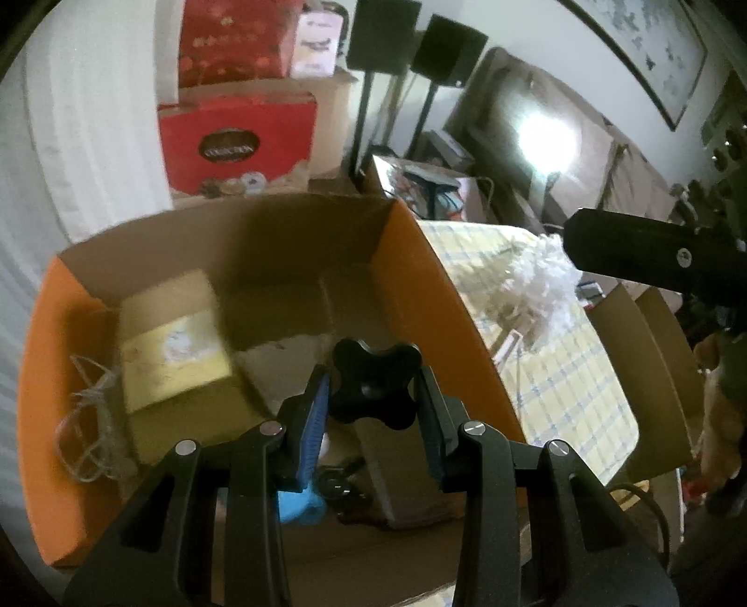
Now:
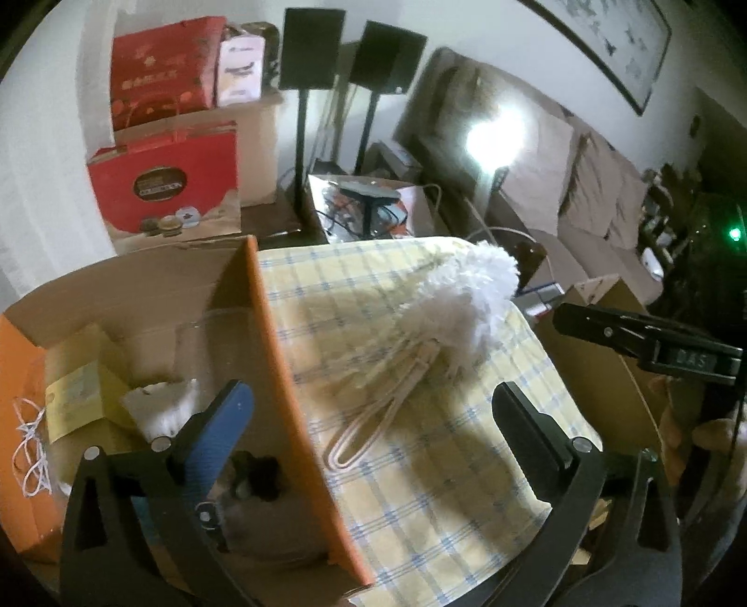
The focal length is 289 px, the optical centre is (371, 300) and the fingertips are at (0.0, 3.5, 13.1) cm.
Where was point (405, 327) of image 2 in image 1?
[499, 301]
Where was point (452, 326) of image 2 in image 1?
[549, 302]
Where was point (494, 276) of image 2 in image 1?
[569, 265]
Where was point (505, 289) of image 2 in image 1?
[575, 278]
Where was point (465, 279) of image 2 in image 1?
[553, 264]
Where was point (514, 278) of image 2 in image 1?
[578, 270]
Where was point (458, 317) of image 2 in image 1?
[553, 295]
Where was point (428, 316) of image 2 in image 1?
[529, 292]
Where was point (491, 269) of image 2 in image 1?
[567, 259]
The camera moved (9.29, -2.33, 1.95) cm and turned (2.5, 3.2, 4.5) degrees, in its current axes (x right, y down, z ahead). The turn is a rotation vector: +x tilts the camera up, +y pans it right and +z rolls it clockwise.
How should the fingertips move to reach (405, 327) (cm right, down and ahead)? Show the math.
In image 1: (499, 301)
Lens distortion: too large to triangulate
Depth by eye ≈ 26.5 cm
Right of the camera = (x − centre x) × depth / focal length = (405 − 371) × 26.5 / 289 = 3.1 cm
Down from the camera = (y − centre y) × depth / focal length = (327 − 300) × 26.5 / 289 = 2.5 cm
From the fingertips = (right, down, depth) − fingertips = (3.1, 2.5, 26.5) − (0.0, 3.5, 13.1) = (3.1, -1.0, 13.4) cm
If I closed now, would that point be between the fingertips? no
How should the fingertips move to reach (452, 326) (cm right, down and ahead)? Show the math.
In image 1: (549, 302)
Lens distortion: too large to triangulate
Depth by eye ≈ 24.0 cm
Right of the camera ≈ 7.0 cm
Down from the camera ≈ 2.2 cm
From the fingertips = (right, down, depth) − fingertips = (7.0, 2.2, 24.0) − (0.0, 3.5, 13.1) = (7.0, -1.3, 10.9) cm
If I closed now, would that point be between the fingertips? no
